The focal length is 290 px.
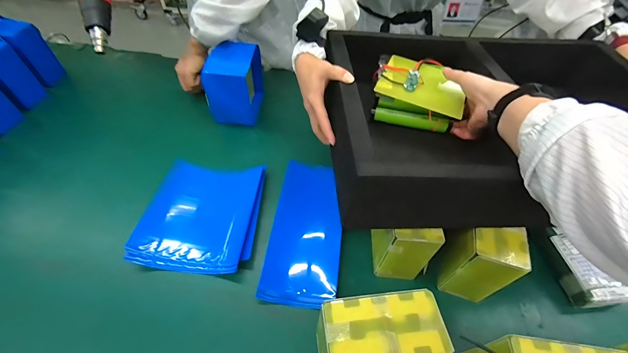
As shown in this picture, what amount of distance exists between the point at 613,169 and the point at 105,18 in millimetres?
993

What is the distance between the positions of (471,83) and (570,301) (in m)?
0.421

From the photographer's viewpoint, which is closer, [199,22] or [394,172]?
[394,172]

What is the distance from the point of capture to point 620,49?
1.817ft

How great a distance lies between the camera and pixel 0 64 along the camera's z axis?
0.689m

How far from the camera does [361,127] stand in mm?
373

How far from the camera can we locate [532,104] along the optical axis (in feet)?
1.102

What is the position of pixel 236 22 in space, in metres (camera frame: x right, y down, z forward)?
(-0.178, -0.353, 0.664)

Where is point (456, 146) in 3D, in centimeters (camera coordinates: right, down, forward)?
(25.0, -5.2, 51.2)

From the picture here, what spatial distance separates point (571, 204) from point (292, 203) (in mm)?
430

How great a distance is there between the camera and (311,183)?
0.614 m

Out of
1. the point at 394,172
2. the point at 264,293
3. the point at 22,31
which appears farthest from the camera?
the point at 22,31

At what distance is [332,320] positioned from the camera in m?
0.342

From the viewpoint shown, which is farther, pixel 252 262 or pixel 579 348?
pixel 252 262

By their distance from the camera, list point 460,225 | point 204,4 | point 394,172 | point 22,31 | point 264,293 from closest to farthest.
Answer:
1. point 394,172
2. point 460,225
3. point 264,293
4. point 204,4
5. point 22,31

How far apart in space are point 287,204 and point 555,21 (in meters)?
0.698

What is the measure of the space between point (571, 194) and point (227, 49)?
2.278 feet

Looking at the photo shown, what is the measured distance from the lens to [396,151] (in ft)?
1.684

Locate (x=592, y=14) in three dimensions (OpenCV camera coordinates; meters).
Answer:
(0.570, -0.333, 0.595)

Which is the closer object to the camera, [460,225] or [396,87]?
[460,225]

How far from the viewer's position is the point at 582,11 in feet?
1.992

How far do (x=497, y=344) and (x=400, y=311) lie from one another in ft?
0.378

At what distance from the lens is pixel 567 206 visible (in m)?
0.254
